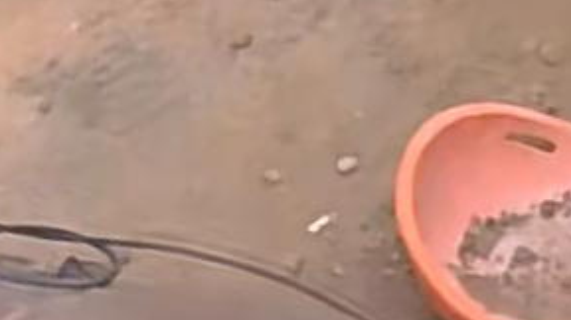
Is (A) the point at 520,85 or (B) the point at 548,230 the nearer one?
(B) the point at 548,230

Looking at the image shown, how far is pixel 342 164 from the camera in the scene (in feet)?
6.620

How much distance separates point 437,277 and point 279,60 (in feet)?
2.034

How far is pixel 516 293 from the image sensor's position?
1826mm

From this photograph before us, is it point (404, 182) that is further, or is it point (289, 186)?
point (289, 186)

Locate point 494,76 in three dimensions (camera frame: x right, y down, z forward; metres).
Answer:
(0.332, -0.133, 2.079)

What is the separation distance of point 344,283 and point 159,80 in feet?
1.822

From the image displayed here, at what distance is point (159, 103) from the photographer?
7.250 feet

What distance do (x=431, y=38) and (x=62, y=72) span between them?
62.5cm

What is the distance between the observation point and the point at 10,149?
2171 mm

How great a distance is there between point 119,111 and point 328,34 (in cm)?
37.1

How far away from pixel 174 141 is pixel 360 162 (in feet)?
1.099

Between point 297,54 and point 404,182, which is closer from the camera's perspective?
point 404,182

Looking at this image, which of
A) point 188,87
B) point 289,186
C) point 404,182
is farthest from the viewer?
point 188,87

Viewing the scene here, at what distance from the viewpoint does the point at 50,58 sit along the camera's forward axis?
89.39 inches

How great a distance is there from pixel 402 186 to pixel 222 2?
2.304 feet

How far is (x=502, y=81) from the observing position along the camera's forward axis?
207.2cm

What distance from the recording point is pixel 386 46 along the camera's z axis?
7.000ft

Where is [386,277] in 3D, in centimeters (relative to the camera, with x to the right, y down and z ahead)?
(14.5, 16.9, 189.2)

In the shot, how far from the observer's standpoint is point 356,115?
209.3cm

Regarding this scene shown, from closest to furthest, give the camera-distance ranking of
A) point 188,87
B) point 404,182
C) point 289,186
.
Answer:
point 404,182
point 289,186
point 188,87

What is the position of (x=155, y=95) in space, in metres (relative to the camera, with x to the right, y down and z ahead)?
(-0.217, -0.107, 2.219)

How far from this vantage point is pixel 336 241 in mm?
1922
